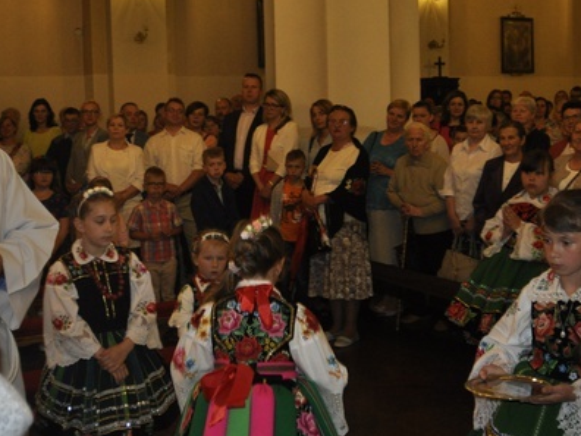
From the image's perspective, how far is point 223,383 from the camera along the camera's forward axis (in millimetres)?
3757

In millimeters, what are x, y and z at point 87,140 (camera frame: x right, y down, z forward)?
(-2239, -857, 10443)

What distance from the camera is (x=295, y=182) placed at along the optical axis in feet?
25.6

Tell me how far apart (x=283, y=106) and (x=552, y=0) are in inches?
536

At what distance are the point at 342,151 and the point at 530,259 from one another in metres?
2.36

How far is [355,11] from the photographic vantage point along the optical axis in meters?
8.40

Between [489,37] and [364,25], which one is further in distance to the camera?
[489,37]

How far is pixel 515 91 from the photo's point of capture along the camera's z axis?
63.2 feet

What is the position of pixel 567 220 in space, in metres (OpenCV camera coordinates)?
(1.01, 0.01, 3.51)

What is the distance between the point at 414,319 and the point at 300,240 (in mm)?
1323

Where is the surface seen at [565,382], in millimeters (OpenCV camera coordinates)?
(990, 591, 3482)

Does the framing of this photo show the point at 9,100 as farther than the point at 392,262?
Yes

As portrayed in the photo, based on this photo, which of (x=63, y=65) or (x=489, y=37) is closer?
(x=63, y=65)

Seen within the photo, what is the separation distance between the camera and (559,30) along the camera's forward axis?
799 inches

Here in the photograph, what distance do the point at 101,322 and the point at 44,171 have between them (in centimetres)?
381

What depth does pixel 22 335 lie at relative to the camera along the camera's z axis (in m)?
6.84

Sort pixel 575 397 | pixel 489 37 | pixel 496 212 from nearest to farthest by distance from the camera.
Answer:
pixel 575 397, pixel 496 212, pixel 489 37

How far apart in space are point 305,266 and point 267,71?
2.00 metres

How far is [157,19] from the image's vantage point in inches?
534

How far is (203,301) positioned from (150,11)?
10044 millimetres

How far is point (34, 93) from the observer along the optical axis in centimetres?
1399

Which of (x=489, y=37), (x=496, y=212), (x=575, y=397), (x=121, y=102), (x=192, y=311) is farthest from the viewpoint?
(x=489, y=37)

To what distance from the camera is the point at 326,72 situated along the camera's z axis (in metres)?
8.57
